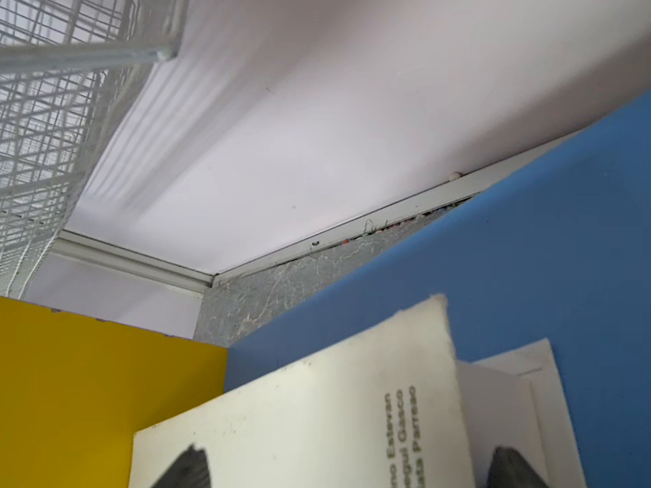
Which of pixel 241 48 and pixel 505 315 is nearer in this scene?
pixel 505 315

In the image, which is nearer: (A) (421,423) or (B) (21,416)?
(A) (421,423)

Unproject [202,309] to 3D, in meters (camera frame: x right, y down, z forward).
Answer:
(-0.219, 0.108, 0.841)

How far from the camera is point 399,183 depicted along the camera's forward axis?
17.28 inches

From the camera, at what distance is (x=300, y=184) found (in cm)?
48.0

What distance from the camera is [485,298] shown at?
0.148 m

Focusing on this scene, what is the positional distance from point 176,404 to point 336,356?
183mm

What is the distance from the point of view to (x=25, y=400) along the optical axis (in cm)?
23.6

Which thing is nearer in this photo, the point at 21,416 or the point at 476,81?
the point at 21,416

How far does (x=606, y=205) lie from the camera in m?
0.123

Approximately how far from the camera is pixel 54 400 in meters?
0.243

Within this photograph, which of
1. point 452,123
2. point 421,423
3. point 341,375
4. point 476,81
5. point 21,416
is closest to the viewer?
point 421,423

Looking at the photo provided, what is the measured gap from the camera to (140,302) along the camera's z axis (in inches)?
32.70

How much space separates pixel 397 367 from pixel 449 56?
0.241 metres

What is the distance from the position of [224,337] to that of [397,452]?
640mm

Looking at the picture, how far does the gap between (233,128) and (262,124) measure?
0.103ft

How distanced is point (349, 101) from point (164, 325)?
0.632 m

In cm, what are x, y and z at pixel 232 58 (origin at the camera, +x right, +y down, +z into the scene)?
(-6.8, -12.9, 33.2)

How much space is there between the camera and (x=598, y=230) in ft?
0.402

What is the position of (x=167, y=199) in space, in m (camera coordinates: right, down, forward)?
(-0.197, -0.054, 0.581)

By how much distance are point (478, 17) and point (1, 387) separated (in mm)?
315

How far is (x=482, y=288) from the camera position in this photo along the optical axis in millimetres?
150

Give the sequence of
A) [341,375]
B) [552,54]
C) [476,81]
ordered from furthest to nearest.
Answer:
1. [476,81]
2. [552,54]
3. [341,375]
